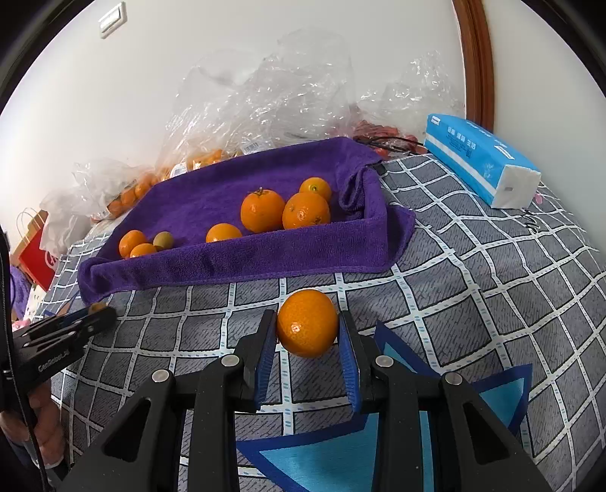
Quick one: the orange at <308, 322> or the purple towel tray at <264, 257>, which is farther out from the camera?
The purple towel tray.
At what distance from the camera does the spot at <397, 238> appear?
0.170m.
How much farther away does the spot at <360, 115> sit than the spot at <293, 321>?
0.256m.
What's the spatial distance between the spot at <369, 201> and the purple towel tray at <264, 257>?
0.093m.
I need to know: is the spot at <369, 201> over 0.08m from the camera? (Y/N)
Y.
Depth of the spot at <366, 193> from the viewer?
0.192m.
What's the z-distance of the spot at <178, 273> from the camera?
0.179m.
